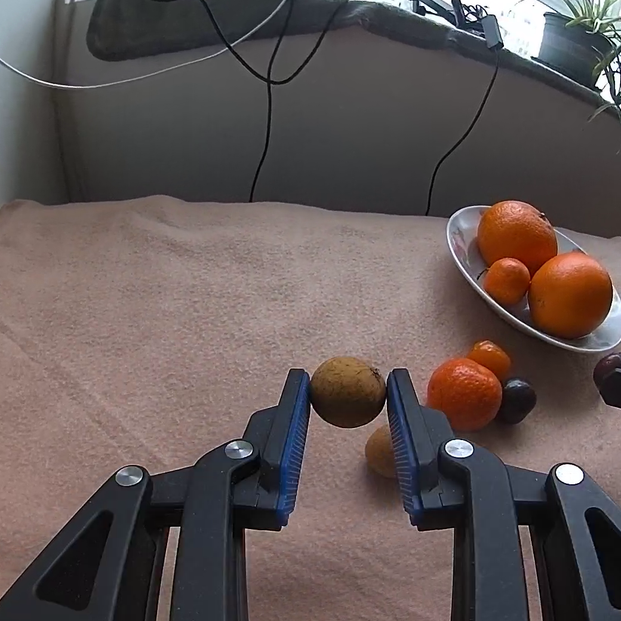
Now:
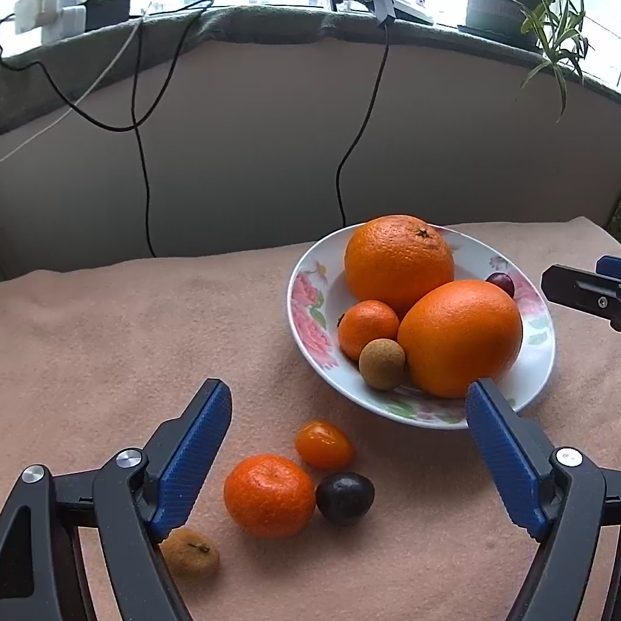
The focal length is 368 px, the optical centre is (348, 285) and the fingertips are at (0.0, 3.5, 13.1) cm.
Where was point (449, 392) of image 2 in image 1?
[567, 333]
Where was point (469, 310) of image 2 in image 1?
[586, 273]
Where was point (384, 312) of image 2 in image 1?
[523, 267]
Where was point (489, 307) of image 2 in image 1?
[599, 272]
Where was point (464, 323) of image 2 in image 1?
[583, 282]
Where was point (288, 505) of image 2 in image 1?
[496, 392]
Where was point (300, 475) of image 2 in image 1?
[492, 374]
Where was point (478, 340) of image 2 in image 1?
[592, 296]
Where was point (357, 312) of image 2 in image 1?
[506, 264]
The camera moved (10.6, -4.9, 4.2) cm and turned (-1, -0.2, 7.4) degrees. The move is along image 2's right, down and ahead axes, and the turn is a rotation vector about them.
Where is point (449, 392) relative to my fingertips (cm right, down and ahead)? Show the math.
In image 1: (567, 333)
Lens distortion: too large to triangulate
Depth ≈ 18.0 cm
Right of the camera ≈ 5.2 cm
Down from the camera ≈ 5.5 cm
From the fingertips = (right, down, depth) - fingertips = (5.2, 5.5, 18.0) - (0.0, 3.5, 13.1) = (5.2, 2.0, 4.9) cm
Would closing now pinch that exact spot? no
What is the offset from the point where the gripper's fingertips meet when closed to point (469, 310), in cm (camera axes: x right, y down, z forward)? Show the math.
In image 1: (586, 273)
Lens distortion: too large to triangulate
Depth ≈ 17.6 cm
Right of the camera ≈ 6.0 cm
Down from the camera ≈ 1.2 cm
From the fingertips = (right, down, depth) - fingertips = (6.0, 1.2, 17.6) - (0.0, 3.5, 13.1) = (6.0, -2.3, 4.5) cm
Would closing now pinch that exact spot? no
